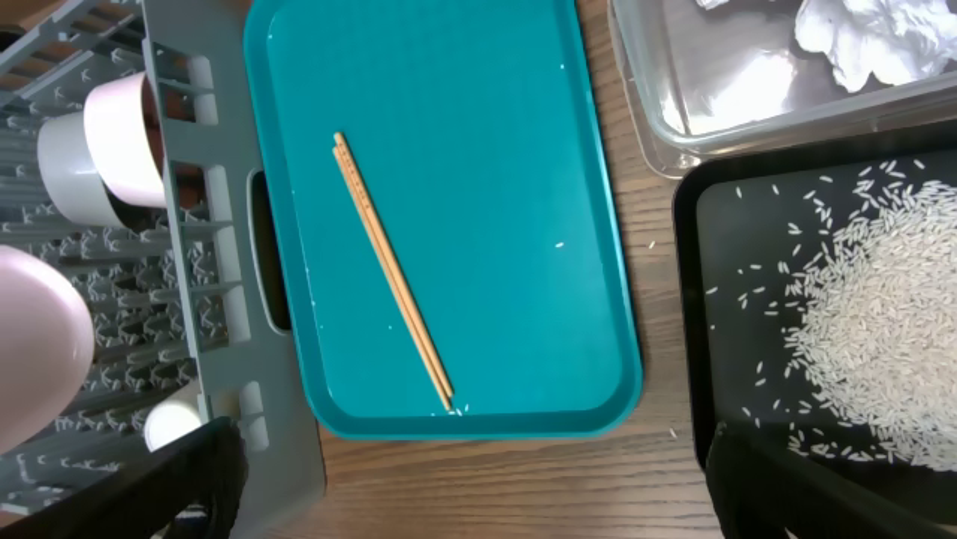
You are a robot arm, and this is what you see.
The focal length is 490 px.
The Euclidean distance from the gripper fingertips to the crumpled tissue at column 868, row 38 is 292mm.
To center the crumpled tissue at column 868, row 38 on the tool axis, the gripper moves 198mm to the right and 76mm up.
